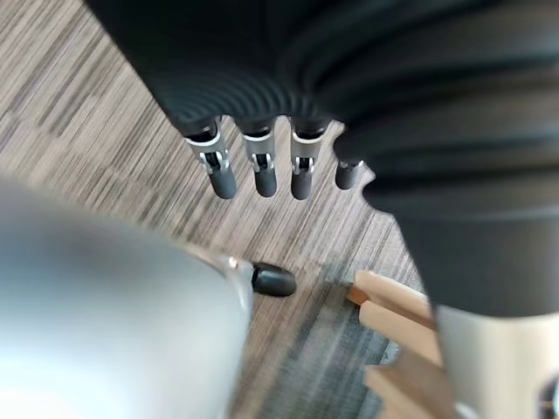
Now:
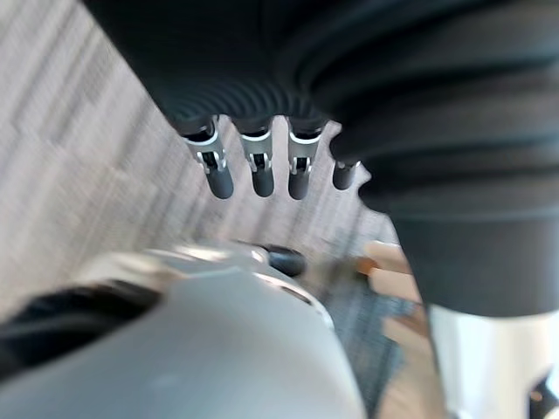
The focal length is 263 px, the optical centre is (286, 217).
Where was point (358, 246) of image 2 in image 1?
[350, 272]
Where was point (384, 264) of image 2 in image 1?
[374, 296]
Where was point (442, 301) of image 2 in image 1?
on the gripper
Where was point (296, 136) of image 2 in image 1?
on the gripper
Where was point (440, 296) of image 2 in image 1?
on the gripper
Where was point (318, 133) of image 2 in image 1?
on the gripper
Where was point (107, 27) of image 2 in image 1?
on the gripper
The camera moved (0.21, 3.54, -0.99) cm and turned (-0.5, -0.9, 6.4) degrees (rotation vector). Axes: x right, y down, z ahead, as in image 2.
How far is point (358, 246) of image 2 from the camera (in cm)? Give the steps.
In image 1: (350, 272)
Lens distortion: small
Without the rotation = (350, 272) rotated by (0.5, 0.9, -6.4) degrees = (360, 262)
Disparity in y = 262 - 246 = 16 px
Pixels from centre = 262 - 217 = 45 px
Depth = (focal length * move down - pixels from centre * move ahead) / disparity = (263 * 3.54 - 45 * (-0.99)) / 16 = (931.02 - (-44.55)) / 16 = 975.57 / 16 = 61.0 cm
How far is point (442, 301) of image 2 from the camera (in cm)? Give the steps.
In image 1: it moves with the camera, so can't triangulate
Depth ≈ 7.8 cm
